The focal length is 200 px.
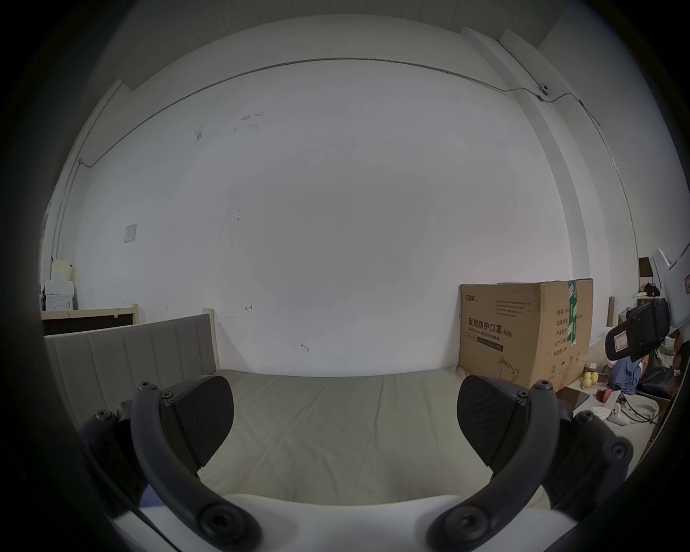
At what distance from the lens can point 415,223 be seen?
3.684 ft

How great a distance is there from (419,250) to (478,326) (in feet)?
1.757

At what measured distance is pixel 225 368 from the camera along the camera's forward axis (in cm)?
106.9

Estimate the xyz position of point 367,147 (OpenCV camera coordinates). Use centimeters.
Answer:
(14.5, -83.8, 115.2)

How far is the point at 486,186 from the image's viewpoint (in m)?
1.123

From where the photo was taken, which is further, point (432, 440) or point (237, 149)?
point (237, 149)

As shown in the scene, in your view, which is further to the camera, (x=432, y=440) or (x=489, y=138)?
(x=489, y=138)

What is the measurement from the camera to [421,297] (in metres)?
1.103

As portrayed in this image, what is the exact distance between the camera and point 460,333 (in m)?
1.081

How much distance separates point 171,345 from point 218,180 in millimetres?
1108

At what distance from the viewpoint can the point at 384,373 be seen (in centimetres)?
108.0

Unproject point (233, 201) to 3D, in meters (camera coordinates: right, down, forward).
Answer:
(-0.728, -0.493, 1.143)

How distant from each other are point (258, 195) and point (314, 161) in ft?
1.357

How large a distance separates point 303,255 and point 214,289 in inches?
24.64

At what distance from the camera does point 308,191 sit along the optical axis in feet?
3.741

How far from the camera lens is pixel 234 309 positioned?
110.7cm

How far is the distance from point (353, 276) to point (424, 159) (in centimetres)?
91.7

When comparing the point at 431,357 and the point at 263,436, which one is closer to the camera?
the point at 263,436

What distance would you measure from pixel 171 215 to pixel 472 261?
2.161 m

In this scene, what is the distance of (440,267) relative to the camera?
110.9 cm

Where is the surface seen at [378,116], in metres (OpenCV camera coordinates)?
(0.242, -1.164, 1.167)
